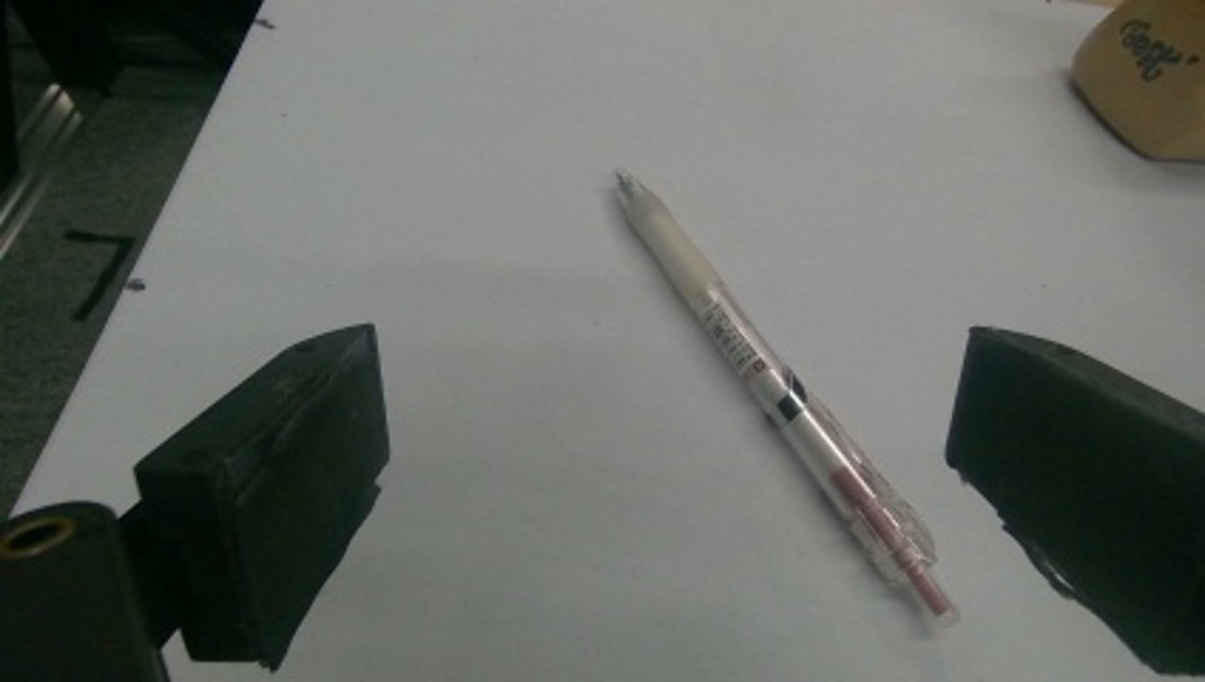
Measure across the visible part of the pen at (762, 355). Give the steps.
True size ≈ 14.9 cm
Edge pixels: (630, 173), (953, 620)
Apparent size = √((953 - 630)² + (620 - 173)²) = 551 px
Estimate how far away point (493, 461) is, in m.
0.14
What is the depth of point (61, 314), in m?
0.86
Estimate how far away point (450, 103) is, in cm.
22.0
